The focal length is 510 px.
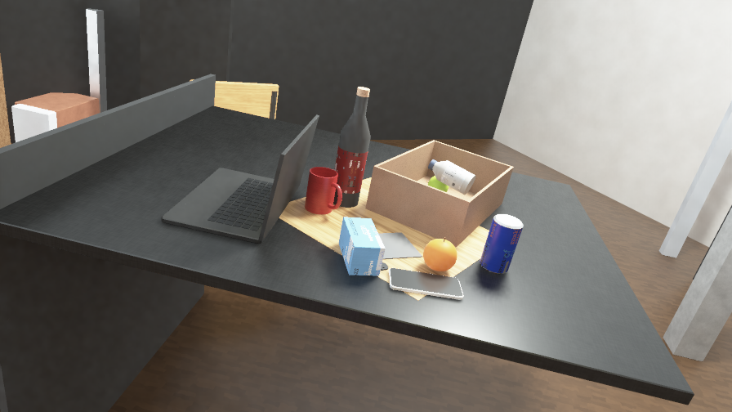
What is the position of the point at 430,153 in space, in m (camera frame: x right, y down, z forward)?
(0.203, -0.165, 1.584)

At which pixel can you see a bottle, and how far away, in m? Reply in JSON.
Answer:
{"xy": [353, 152], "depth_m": 1.245}

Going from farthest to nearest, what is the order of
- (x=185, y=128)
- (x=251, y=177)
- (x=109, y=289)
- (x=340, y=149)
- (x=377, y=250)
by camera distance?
(x=185, y=128) > (x=109, y=289) > (x=251, y=177) > (x=340, y=149) > (x=377, y=250)

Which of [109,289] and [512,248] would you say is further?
[109,289]

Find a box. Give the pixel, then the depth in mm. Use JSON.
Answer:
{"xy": [361, 247], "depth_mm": 999}

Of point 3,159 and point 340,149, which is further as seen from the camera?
point 340,149

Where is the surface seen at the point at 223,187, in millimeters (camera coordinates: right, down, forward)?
(-354, -46, 1260)

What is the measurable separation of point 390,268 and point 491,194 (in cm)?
43.4

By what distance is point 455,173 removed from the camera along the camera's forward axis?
1381 millimetres

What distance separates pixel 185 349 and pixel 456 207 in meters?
1.310

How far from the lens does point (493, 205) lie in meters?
1.430

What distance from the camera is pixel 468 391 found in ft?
6.646

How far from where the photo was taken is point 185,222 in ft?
3.519

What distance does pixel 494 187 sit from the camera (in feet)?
4.432

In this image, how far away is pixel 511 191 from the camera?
1.643 meters

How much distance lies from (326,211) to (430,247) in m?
0.301

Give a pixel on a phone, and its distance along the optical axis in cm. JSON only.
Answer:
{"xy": [425, 284], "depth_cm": 102.8}

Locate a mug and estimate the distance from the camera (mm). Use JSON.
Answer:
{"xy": [322, 190], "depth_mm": 1218}

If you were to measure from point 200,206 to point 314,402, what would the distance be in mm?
1004

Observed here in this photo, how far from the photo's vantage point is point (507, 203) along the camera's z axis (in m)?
1.545

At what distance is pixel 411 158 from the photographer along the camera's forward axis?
4.775ft
